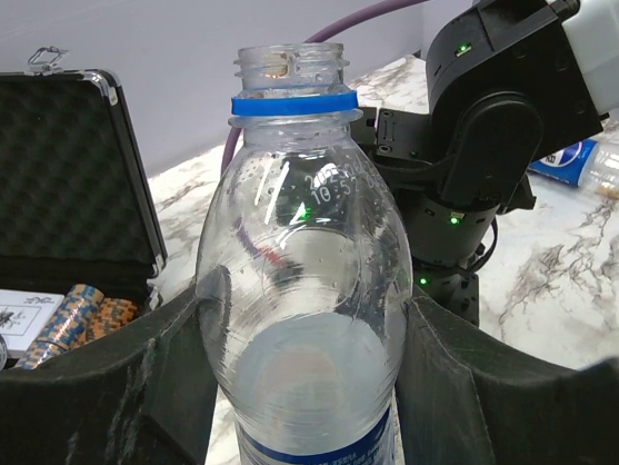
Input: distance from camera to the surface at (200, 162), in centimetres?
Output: 68.8 centimetres, roughly.
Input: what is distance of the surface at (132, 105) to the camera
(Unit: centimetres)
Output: 61.5 centimetres.
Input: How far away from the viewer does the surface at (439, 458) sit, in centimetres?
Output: Looks like 8.1 centimetres.
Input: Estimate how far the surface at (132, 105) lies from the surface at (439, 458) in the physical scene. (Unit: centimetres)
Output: Best guess: 63.9 centimetres.
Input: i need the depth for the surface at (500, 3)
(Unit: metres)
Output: Depth: 0.196 metres.
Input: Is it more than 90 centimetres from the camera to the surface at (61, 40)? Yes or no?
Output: no
